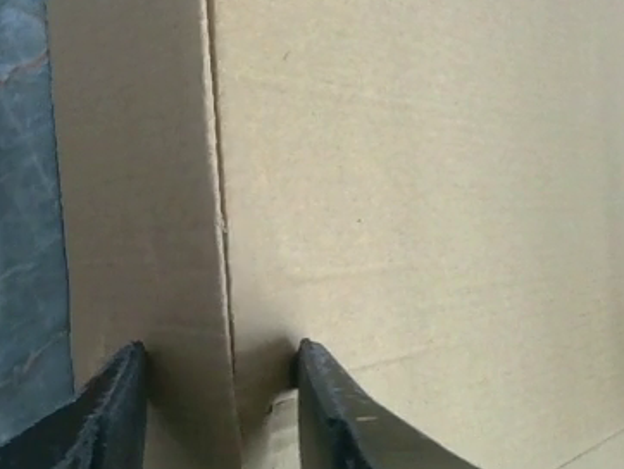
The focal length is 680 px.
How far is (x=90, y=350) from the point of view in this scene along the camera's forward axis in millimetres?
162

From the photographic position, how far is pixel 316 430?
10.7 centimetres

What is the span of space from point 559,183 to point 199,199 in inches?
6.05

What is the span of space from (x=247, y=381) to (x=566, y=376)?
14.9 centimetres

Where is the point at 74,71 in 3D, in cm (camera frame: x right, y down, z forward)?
(-5.7, -3.9, 16.0)

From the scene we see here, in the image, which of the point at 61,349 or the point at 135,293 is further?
the point at 61,349

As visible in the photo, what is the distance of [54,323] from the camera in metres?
0.166

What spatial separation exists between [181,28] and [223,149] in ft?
0.083

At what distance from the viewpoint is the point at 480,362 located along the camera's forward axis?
199 millimetres

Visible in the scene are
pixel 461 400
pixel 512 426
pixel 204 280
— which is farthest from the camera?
pixel 512 426

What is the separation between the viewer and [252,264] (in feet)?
0.441

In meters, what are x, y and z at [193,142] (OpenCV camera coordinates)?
(-0.023, -0.018, 0.132)

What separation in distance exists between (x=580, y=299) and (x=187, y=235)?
16.9cm

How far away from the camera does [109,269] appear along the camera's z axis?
0.153 meters

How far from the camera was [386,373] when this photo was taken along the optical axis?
16.7 cm

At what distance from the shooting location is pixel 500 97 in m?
0.214

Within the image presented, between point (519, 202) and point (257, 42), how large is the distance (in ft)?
0.376

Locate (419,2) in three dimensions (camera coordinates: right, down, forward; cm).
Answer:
(2.7, -6.0, 18.4)

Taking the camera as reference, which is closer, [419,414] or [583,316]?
[419,414]

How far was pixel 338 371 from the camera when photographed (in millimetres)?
123

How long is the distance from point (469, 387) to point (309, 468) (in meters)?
0.088

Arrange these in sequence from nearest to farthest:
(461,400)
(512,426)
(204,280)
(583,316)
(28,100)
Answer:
(204,280), (28,100), (461,400), (512,426), (583,316)

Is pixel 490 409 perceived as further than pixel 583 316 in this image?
No
